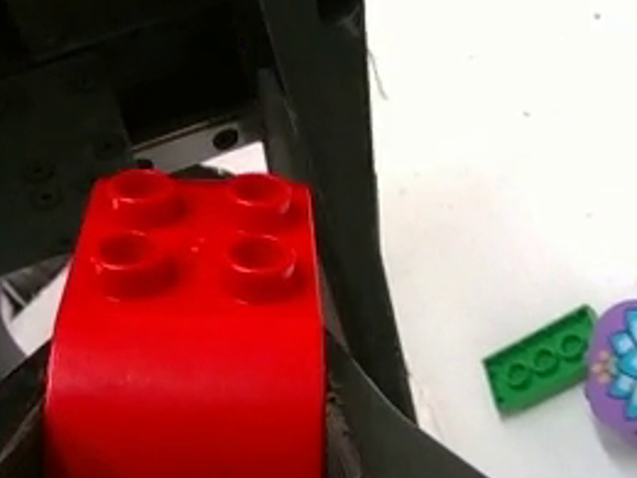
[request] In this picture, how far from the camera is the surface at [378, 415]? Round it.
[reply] 11 cm
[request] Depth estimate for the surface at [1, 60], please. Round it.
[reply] 17 cm
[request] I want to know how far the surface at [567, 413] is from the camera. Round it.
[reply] 49 cm
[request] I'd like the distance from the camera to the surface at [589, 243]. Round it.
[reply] 53 cm
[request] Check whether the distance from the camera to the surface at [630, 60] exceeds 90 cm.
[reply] Nope
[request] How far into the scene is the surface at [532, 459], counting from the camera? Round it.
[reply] 49 cm
